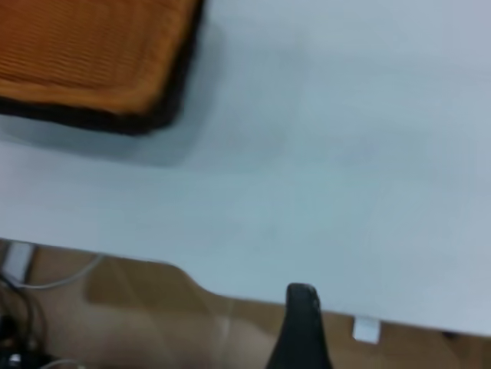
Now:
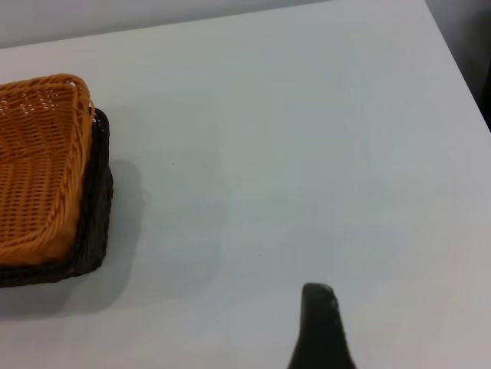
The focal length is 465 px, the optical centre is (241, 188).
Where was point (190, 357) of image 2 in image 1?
[239, 231]
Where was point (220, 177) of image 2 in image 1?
[305, 65]
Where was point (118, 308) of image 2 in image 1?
[182, 171]
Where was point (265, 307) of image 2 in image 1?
[318, 206]
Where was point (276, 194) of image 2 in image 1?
[358, 98]
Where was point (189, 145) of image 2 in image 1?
[280, 21]
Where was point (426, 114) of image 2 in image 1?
out of view
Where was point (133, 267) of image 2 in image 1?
[201, 136]
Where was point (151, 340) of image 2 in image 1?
[207, 207]
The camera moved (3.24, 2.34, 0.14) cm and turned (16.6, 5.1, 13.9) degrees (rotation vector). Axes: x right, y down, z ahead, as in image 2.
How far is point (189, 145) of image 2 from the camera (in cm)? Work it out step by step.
Same point in image 1: (280, 21)
Lens distortion: small
With the camera's turn undone = (280, 21) rotated by (-16.6, -5.1, -13.9) degrees = (215, 162)
Parallax in x = 215 - 189 = 26 px
Pixels from centre = 215 - 241 = -26 px
Depth = (focal length * move right - pixels from centre * move ahead) / parallax = (465 * 3.24 - (-26) * 0.14) / 26 = (1506.6 - (-3.64)) / 26 = 1510.24 / 26 = 58.1 cm
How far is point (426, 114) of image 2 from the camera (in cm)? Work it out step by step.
Same point in image 1: out of view, so can't triangulate
Estimated depth ~ 58.3 cm
